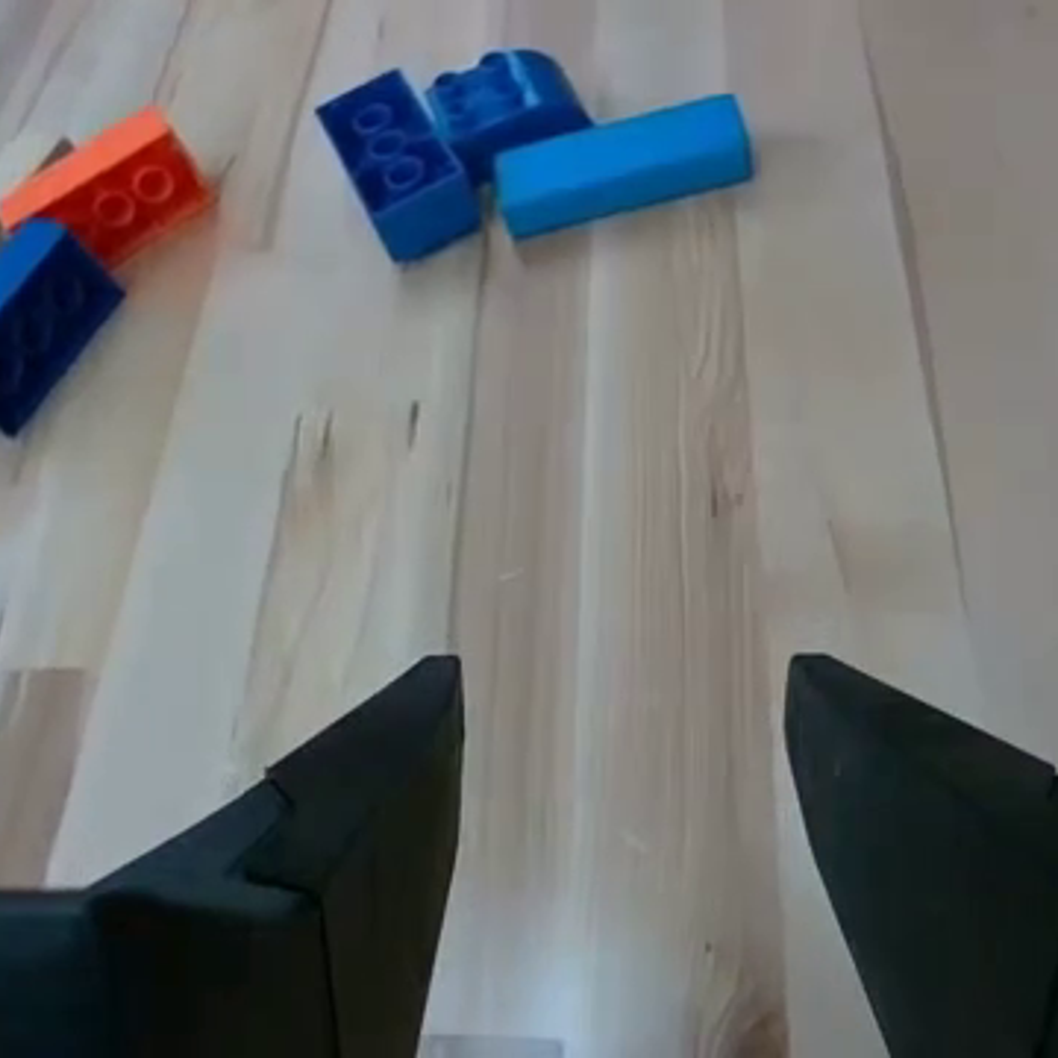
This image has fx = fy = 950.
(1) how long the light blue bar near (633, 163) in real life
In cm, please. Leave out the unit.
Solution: 7.5
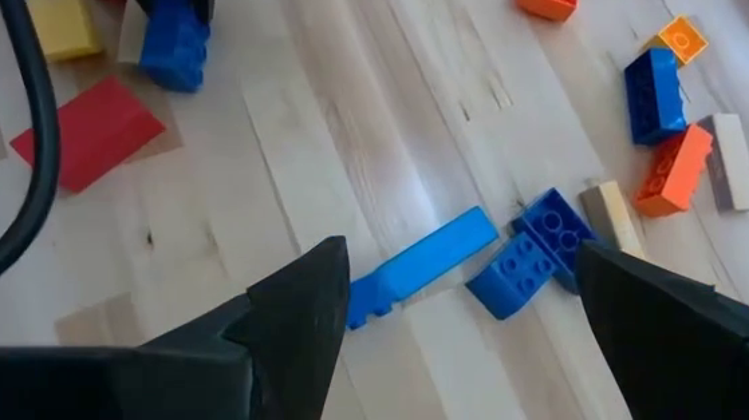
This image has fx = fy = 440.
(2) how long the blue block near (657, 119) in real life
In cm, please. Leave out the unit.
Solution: 6.8
